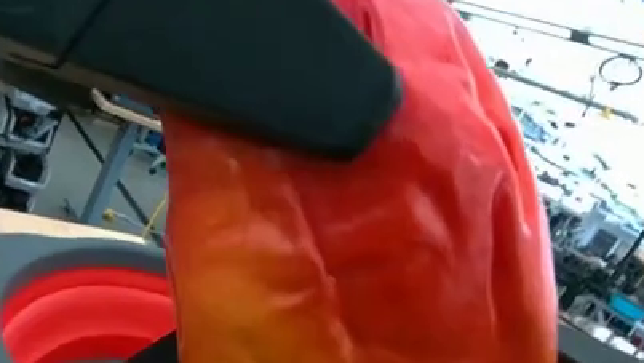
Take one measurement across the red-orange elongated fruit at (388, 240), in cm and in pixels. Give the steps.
Real size: about 5.2 cm
Edge pixels: (168, 246), (545, 236)
Size in pixels = sqrt((545 - 168)^2 + (246 - 236)^2) = 377 px
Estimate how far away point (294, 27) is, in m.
0.06
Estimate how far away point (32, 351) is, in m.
0.28
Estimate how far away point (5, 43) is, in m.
0.06
